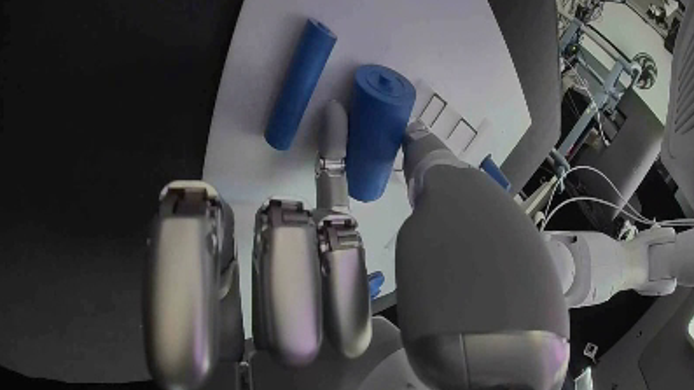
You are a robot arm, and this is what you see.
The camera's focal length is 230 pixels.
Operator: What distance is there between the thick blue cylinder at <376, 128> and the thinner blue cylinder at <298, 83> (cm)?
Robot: 4.1 centimeters.
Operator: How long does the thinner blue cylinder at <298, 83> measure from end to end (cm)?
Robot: 5.1 centimeters.
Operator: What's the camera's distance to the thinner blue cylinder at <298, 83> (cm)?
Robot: 9.7 centimeters.
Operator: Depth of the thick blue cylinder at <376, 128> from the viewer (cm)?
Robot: 11.4 centimeters.
